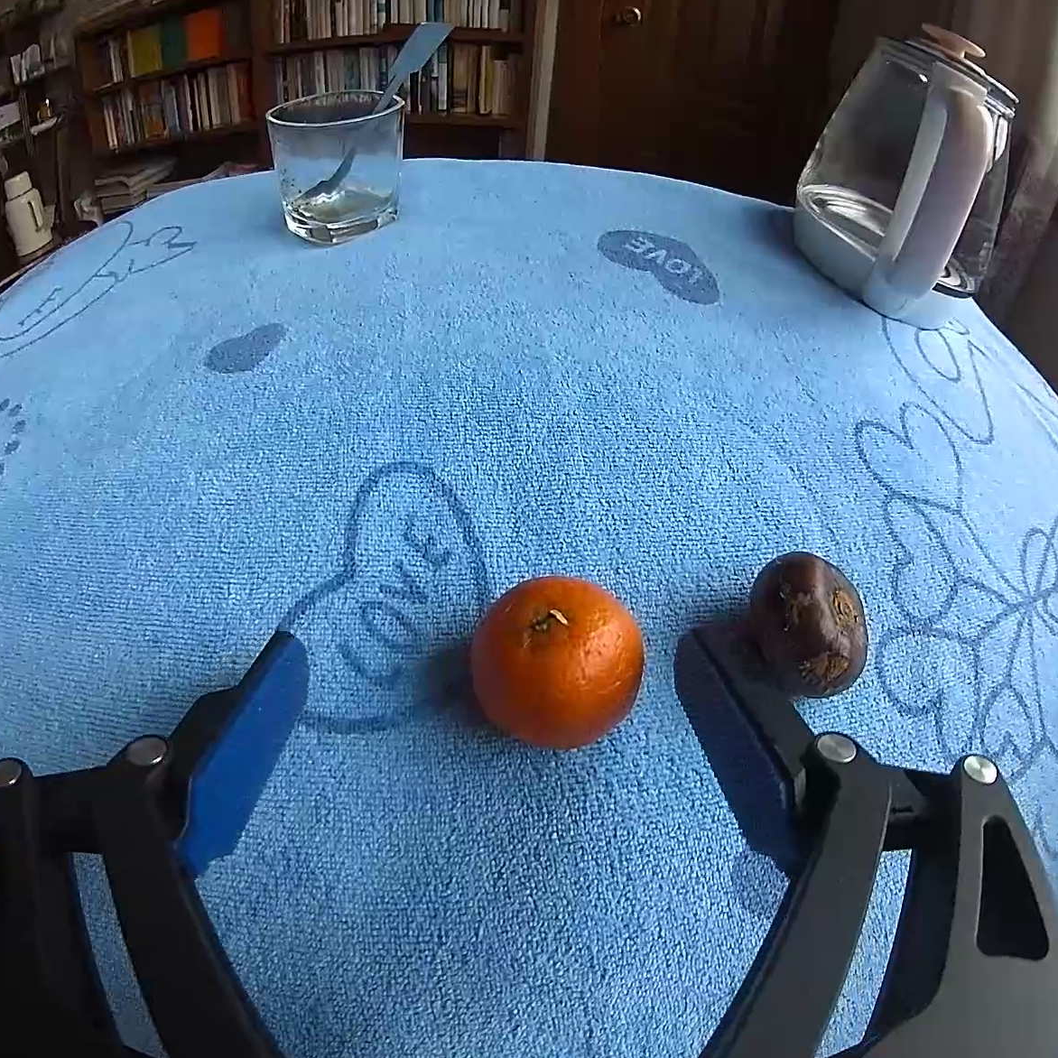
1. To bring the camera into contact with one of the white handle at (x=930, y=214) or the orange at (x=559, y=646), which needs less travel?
The orange.
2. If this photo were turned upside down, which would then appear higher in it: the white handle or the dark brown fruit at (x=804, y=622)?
The dark brown fruit.
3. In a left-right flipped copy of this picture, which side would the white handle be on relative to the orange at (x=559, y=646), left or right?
Left.
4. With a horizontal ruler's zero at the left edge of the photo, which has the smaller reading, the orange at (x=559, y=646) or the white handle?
The orange.
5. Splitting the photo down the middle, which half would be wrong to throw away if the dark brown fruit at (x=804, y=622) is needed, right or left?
Right.
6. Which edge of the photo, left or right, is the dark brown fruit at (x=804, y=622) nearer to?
Right.
